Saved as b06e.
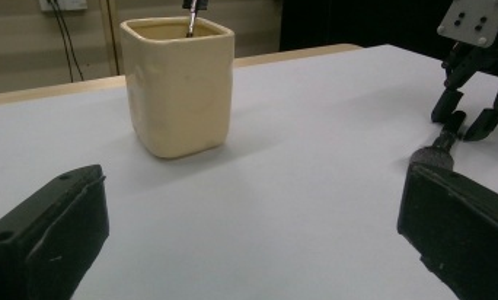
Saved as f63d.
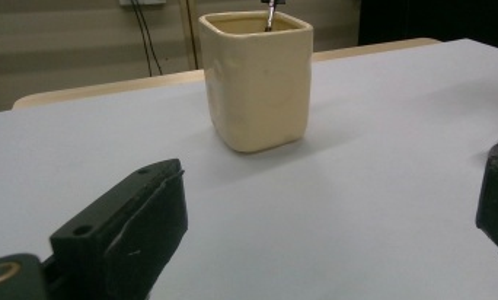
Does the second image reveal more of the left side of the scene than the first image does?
Yes.
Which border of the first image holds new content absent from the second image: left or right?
Right.
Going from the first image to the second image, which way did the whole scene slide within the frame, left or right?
Right.
